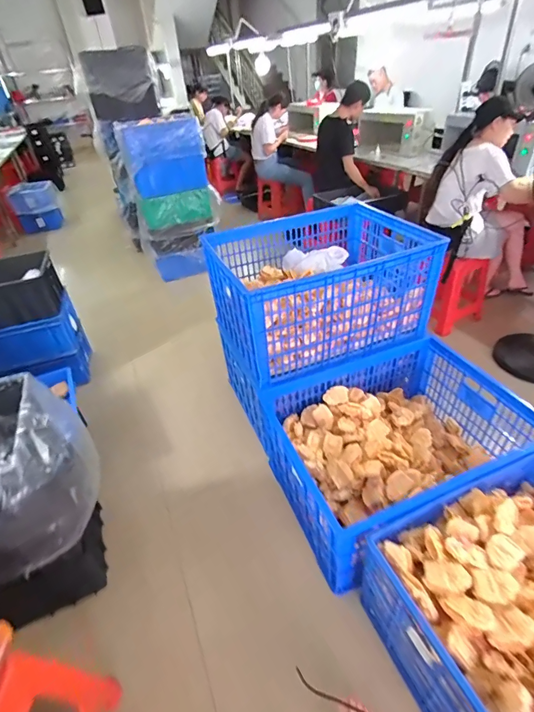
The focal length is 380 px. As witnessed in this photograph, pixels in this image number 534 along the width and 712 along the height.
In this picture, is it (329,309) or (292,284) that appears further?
(329,309)

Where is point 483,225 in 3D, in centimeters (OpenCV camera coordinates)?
(121.5, -73.0, 210.3)

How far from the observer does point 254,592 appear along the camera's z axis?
4.147ft

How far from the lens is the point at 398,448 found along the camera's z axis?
131.5cm

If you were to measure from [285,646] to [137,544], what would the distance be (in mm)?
593

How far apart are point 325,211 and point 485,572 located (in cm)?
159.3

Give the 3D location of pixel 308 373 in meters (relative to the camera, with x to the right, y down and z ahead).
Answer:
(0.168, 0.069, 1.509)

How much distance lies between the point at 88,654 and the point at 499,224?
2780mm

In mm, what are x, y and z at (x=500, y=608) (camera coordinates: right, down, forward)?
(539, 584, 868)

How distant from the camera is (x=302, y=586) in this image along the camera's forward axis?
128.5 centimetres

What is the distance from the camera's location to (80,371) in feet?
6.674

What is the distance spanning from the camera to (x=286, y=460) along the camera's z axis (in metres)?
1.318

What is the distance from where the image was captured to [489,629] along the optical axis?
0.814 m

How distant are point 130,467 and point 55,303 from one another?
922 millimetres

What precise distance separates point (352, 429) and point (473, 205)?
58.76 inches

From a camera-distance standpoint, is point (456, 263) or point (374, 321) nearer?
point (374, 321)

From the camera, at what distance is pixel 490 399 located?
4.683 ft

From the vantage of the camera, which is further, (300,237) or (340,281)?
(300,237)

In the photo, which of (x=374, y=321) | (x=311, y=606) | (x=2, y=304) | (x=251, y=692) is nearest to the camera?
(x=251, y=692)

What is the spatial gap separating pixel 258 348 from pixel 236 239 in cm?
63.1

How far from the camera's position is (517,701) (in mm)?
737

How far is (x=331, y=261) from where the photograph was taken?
5.911ft

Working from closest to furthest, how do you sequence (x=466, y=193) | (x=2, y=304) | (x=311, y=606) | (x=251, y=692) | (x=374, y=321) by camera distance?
(x=251, y=692) < (x=311, y=606) < (x=374, y=321) < (x=2, y=304) < (x=466, y=193)
